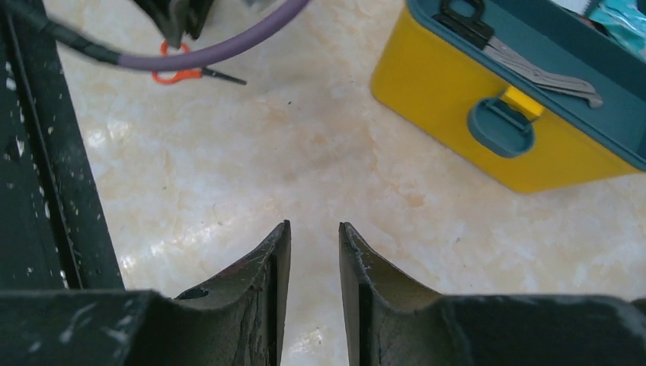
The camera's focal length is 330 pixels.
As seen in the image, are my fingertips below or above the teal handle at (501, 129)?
below
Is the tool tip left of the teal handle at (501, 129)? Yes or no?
yes
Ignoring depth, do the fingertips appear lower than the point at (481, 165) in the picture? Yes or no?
yes
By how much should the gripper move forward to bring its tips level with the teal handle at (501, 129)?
100 mm
